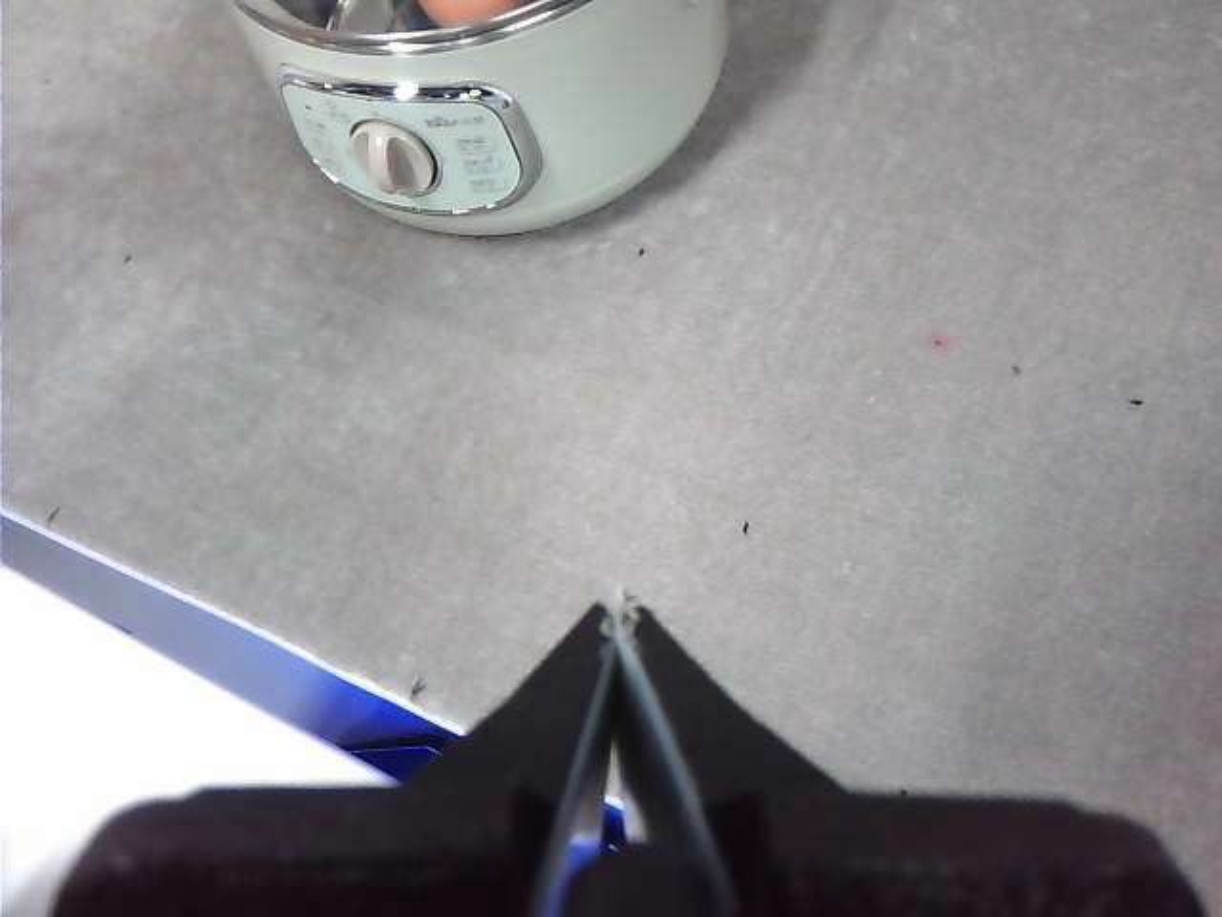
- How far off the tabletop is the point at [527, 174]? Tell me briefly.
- Its height is 7 centimetres.
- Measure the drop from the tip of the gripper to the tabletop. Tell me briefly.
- I'd estimate 24 centimetres.
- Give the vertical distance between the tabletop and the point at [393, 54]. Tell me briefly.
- Its height is 13 centimetres.
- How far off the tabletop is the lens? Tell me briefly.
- It's 37 centimetres up.
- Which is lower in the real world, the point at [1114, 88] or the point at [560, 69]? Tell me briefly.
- The point at [1114, 88] is lower.
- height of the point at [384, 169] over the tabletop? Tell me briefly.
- It's 9 centimetres up.
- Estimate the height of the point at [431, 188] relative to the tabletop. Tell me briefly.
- Its height is 7 centimetres.
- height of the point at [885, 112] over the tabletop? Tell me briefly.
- It's 0 centimetres up.
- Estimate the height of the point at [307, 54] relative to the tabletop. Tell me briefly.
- Its height is 12 centimetres.
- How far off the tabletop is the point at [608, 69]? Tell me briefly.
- It's 10 centimetres up.
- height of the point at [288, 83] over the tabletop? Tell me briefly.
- Its height is 11 centimetres.
